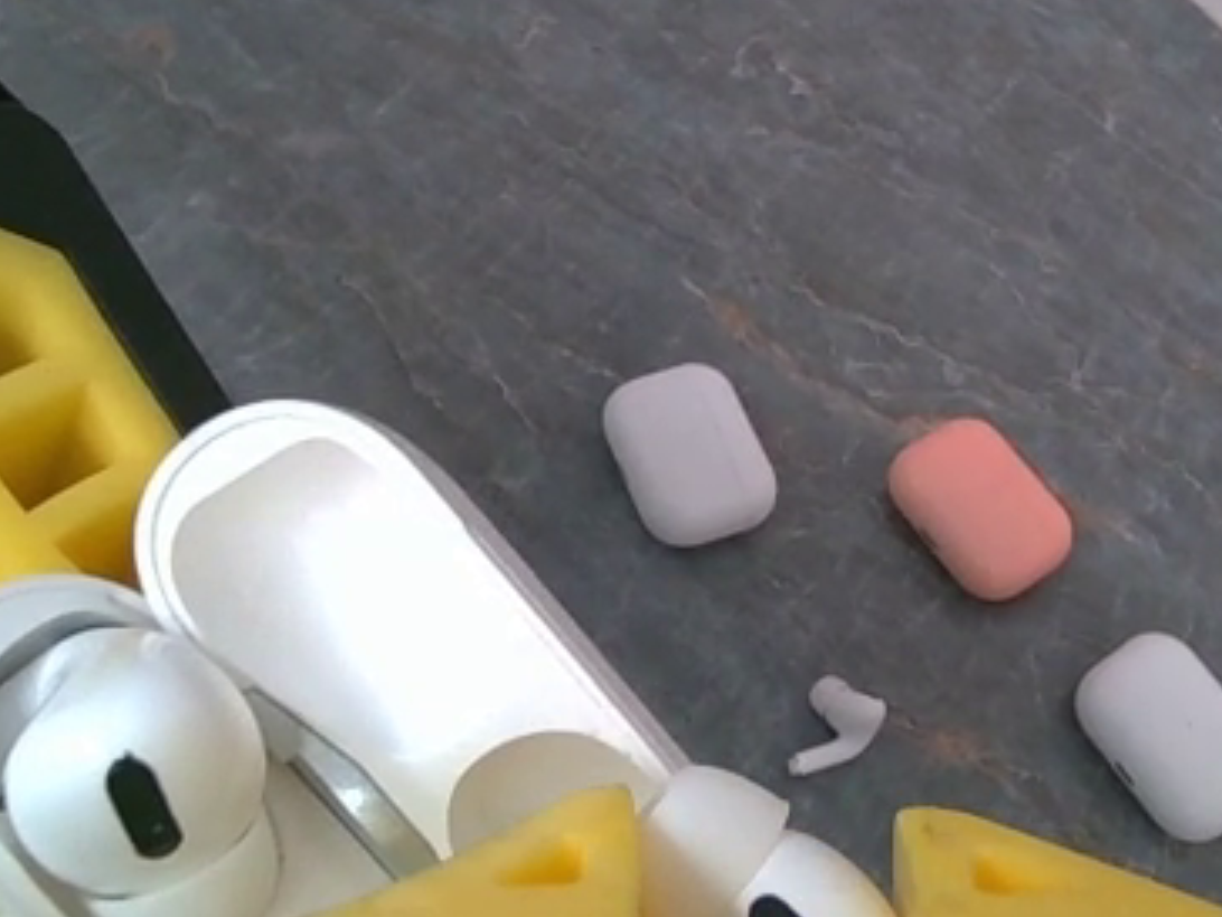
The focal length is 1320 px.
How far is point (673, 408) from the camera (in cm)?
41.8
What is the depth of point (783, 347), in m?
0.464
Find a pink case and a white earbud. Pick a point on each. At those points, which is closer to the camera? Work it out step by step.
Pink case: pixel (965, 488), depth ~ 42.3 cm
White earbud: pixel (129, 797), depth ~ 8.2 cm
Compare the depths: 8.2 < 42.3
Closer: white earbud
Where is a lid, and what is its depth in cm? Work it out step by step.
Pixel: (300, 539)
Edges: (322, 734), (491, 530)
Apparent span = sqrt((491 - 322)**2 + (734 - 530)**2) = 265 px
Physical span ~ 1.9 cm
Depth = focal length * physical span / apparent span = 1320 * 1.9 / 265 = 9.5 cm
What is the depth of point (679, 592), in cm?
40.4
